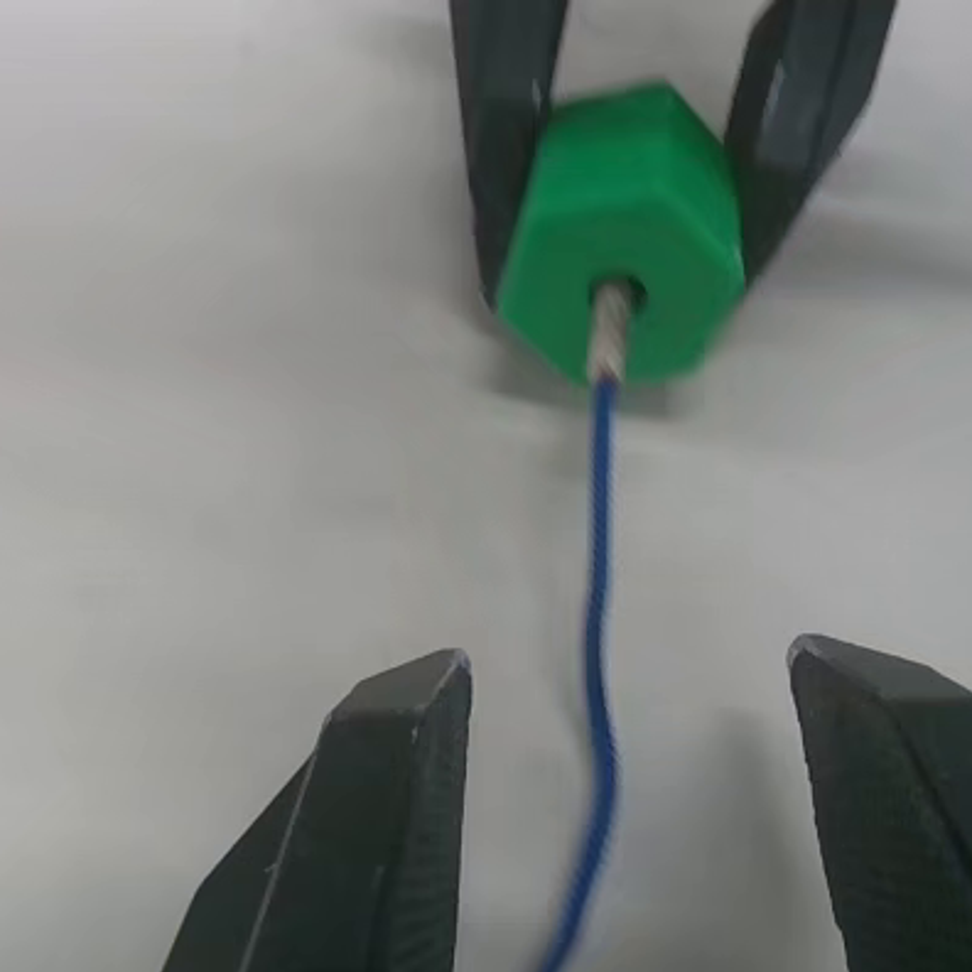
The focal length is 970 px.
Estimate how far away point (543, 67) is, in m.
0.129
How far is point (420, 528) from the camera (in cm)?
13.3
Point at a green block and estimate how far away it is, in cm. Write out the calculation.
Position in the image: (632, 197)
Endpoints: (524, 205), (741, 267)
Span in pixels = √((741 − 524)² + (267 − 205)²) = 226 px
True span ≈ 2.9 cm
Depth = focal length × true span / span in pixels = 970 × 2.9 / 226 = 12.4 cm
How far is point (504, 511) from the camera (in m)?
0.135
